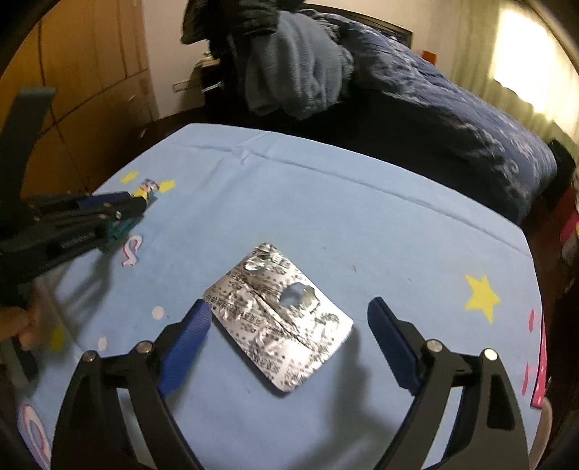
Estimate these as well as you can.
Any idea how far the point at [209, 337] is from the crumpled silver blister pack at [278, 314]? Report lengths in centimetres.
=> 4.4 cm
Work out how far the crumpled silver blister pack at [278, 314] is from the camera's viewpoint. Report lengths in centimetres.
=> 12.1 cm
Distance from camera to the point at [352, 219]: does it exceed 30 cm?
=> no
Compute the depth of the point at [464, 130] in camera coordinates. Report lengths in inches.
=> 13.4 in
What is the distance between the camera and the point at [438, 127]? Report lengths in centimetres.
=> 39.6 cm
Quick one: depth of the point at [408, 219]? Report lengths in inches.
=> 7.3 in
